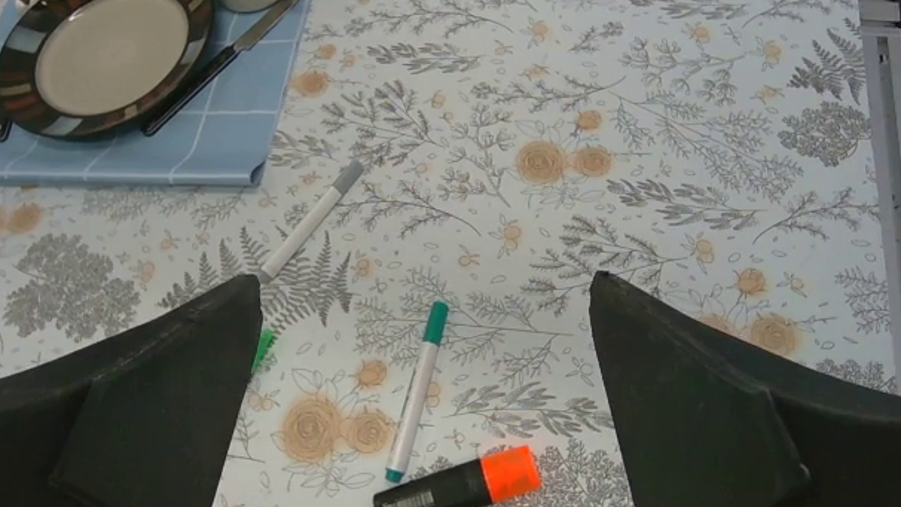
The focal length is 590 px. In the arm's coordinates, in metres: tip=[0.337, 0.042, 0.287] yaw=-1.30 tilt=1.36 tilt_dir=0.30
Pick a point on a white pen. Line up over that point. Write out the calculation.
White pen: at (345, 180)
Spot straight below the gripper: (483, 432)
Offset right in the picture ≈ -0.107 m
Offset up in the picture ≈ 0.196 m
Picture right, in the arm's axes = (cos(yaw), sin(yaw)) = (cos(-1.30), sin(-1.30)) = (0.267, -0.964)
Picture up, in the arm's axes = (-sin(yaw), cos(yaw)) = (0.964, 0.267)
Move = offset right · picture right + offset up · picture up = -0.107 · (0.267, -0.964) + 0.196 · (0.964, 0.267) = (0.160, 0.155) m
Target = tip + move = (0.337, 0.042) + (0.160, 0.155) = (0.497, 0.197) m
Distance to move = √(0.160² + 0.155²) = 0.223 m
Lined up to begin with (within 0.02 m)? 0.223 ≥ 0.02, so no
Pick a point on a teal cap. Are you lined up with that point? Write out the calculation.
Teal cap: at (437, 314)
Spot straight below the gripper: (483, 432)
Offset right in the picture ≈ -0.031 m
Offset up in the picture ≈ 0.080 m
Picture right, in the arm's axes = (cos(yaw), sin(yaw)) = (cos(-1.30), sin(-1.30)) = (0.267, -0.964)
Picture up, in the arm's axes = (-sin(yaw), cos(yaw)) = (0.964, 0.267)
Move = offset right · picture right + offset up · picture up = -0.031 · (0.267, -0.964) + 0.080 · (0.964, 0.267) = (0.069, 0.051) m
Target = tip + move = (0.337, 0.042) + (0.069, 0.051) = (0.406, 0.093) m
Distance to move = √(0.069² + 0.051²) = 0.086 m
Lined up (within 0.02 m)? 0.086 ≥ 0.02, so no
